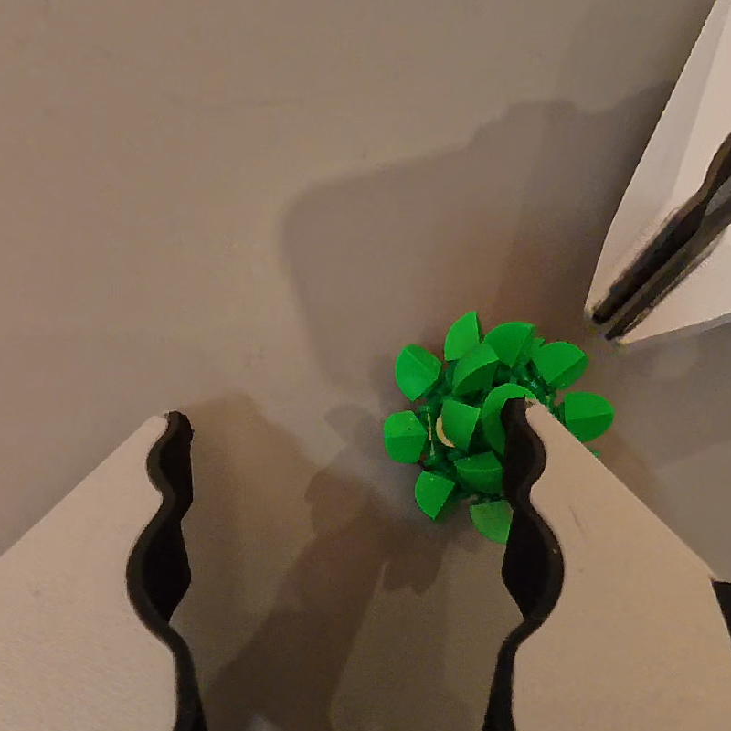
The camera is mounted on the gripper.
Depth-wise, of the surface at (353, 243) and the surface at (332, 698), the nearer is the surface at (332, 698).
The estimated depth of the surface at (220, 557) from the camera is 15 cm.
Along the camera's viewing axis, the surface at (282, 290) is 17 cm out.
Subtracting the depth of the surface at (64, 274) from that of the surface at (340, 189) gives 3 cm.
